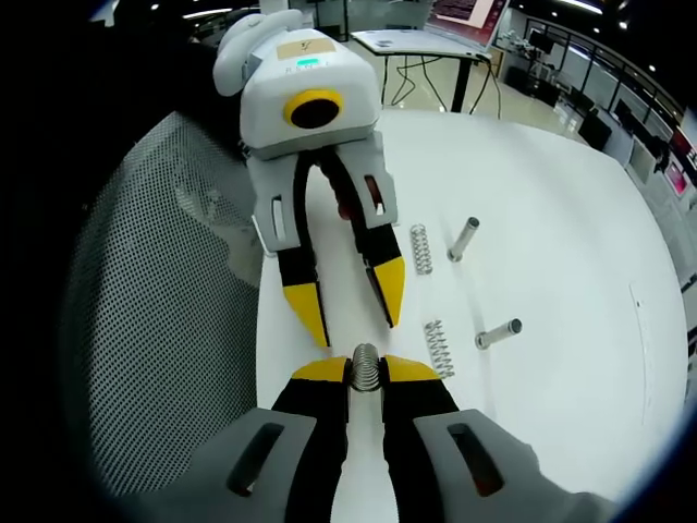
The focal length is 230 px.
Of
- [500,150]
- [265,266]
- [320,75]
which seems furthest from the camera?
[500,150]

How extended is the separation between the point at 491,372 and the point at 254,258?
27.9cm

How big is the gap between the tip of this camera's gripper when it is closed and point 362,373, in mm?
17

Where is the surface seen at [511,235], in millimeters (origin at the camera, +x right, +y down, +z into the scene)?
(189, -26, 239)

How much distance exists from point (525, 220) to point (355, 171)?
25.5 centimetres

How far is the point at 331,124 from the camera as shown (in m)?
0.102

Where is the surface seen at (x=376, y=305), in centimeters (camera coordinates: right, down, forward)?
(1.7, 4.4, 20.7)

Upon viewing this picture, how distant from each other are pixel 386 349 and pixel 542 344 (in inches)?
6.71

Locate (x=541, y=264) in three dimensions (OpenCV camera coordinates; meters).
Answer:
(0.226, 0.009, 0.217)

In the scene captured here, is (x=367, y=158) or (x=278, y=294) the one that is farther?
(x=278, y=294)

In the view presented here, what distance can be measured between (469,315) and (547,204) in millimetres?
248

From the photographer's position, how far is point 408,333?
191 millimetres

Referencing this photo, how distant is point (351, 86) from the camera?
0.077 meters

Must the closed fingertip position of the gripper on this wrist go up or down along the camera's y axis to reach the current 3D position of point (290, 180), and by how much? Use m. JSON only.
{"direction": "up", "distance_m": 0.108}

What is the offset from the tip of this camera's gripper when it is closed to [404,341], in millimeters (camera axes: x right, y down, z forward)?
(37, 12, 63)

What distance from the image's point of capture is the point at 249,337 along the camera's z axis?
222 mm

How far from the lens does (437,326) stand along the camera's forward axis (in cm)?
19.3

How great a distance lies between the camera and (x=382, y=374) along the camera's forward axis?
0.100 meters

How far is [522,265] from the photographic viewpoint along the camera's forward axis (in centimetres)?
21.8

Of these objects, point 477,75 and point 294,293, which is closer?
point 294,293

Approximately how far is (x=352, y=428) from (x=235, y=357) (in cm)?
13.4

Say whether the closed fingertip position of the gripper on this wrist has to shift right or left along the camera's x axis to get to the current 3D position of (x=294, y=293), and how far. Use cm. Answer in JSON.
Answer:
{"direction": "left", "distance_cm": 4.2}

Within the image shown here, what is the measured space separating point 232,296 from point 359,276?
13.5 centimetres

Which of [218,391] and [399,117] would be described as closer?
[218,391]

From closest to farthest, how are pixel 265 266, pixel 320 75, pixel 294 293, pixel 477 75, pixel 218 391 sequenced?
1. pixel 320 75
2. pixel 294 293
3. pixel 218 391
4. pixel 265 266
5. pixel 477 75

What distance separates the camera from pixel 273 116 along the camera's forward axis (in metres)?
0.082

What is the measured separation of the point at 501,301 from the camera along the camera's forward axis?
0.654 ft
